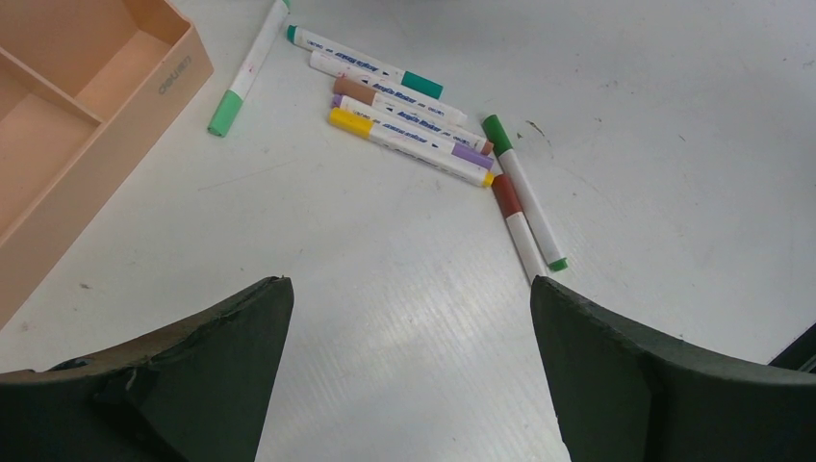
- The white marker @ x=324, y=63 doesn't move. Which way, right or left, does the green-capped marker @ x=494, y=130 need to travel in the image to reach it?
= left
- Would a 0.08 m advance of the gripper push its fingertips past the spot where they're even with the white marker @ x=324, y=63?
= No
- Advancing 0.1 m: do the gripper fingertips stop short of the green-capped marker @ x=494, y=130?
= Yes
